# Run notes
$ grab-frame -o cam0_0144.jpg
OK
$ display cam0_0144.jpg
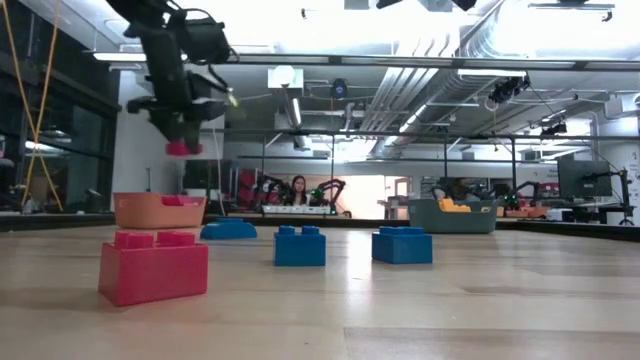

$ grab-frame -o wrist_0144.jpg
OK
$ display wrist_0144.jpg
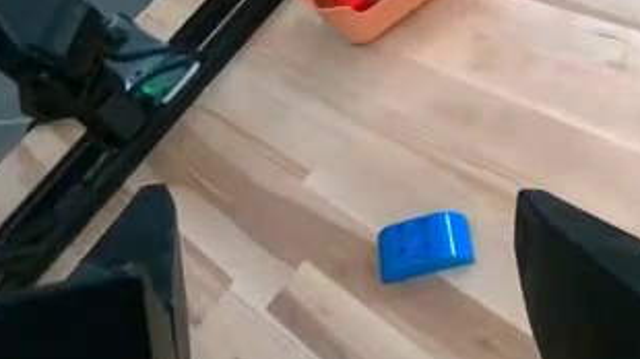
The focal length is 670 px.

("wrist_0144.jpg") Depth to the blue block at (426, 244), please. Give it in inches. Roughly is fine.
17
